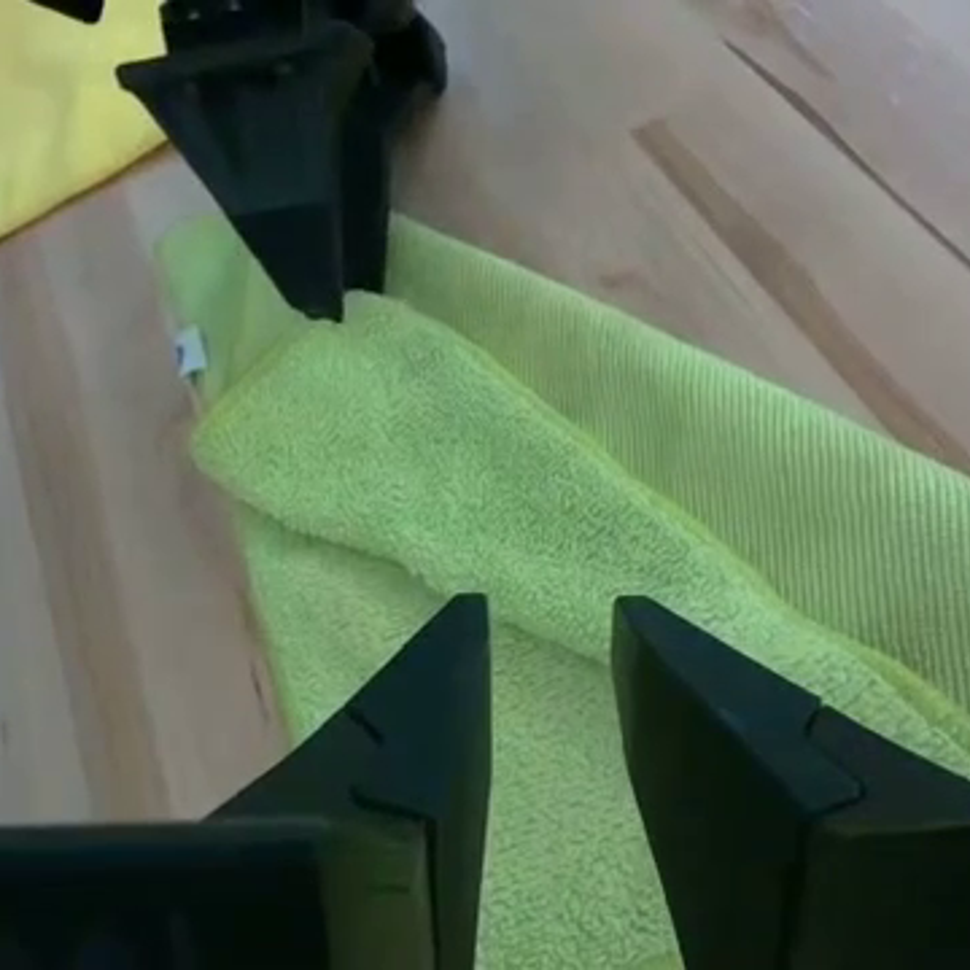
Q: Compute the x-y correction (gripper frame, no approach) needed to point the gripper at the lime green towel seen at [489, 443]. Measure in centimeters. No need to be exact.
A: left: 1 cm and down: 3 cm
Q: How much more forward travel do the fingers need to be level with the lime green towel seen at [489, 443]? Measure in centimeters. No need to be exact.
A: 16 cm
